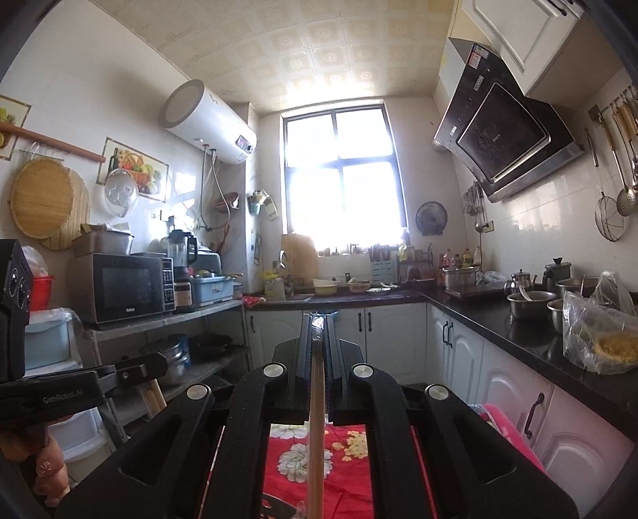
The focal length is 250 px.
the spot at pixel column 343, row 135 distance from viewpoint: 91 inches
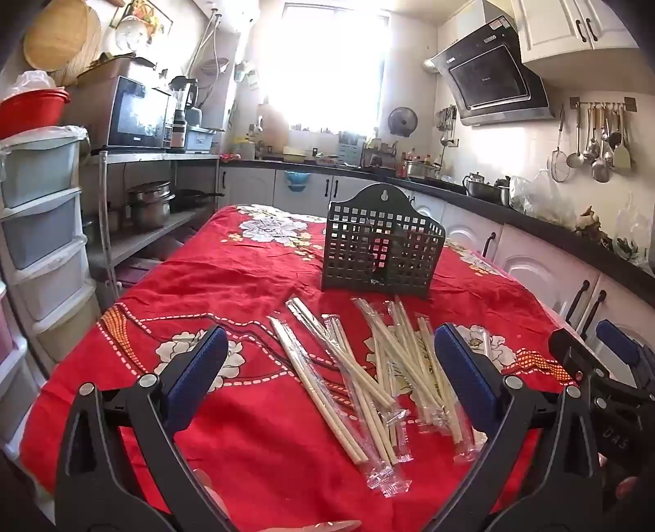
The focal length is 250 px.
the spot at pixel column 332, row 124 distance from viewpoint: 85 inches
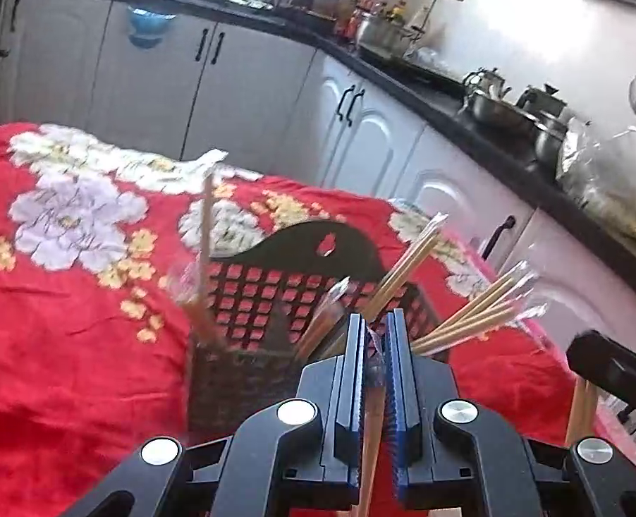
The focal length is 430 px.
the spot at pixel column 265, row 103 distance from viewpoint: 65 inches
